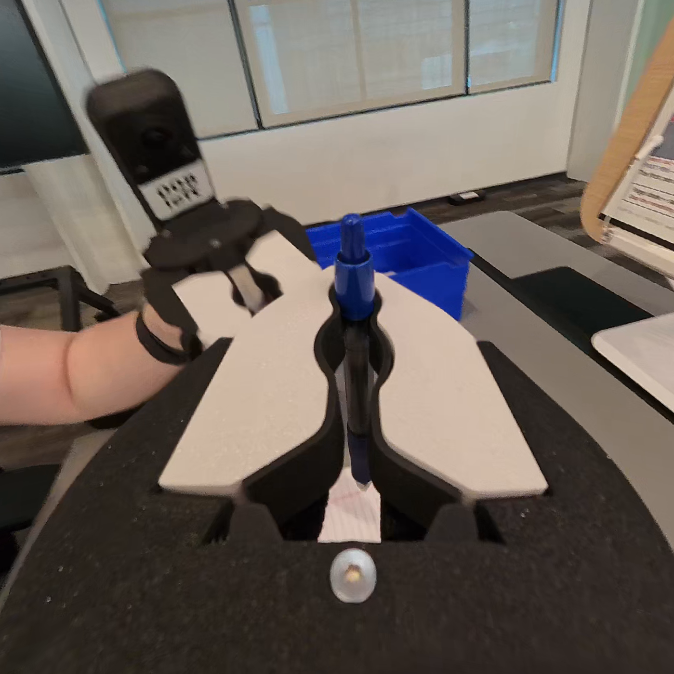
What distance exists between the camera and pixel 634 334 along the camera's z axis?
431 millimetres

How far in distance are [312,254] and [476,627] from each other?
7.19 inches

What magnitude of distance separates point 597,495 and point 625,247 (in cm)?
36.3

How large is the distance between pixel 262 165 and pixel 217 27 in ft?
2.691

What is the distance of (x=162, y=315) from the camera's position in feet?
0.659

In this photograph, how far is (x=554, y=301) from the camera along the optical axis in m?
0.514

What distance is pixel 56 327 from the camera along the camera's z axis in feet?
7.494

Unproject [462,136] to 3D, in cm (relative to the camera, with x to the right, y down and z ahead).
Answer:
(97.3, -157.1, 282.5)

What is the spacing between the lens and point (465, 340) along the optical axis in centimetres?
9.3

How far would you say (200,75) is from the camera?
7.799 ft

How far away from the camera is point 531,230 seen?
70.7 cm

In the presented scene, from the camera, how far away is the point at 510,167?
304.3cm

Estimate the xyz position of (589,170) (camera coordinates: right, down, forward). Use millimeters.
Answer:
(2047, -1364, 2924)

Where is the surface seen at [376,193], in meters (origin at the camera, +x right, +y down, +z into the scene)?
(0.317, -1.145, 2.944)

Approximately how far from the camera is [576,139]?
2963 millimetres
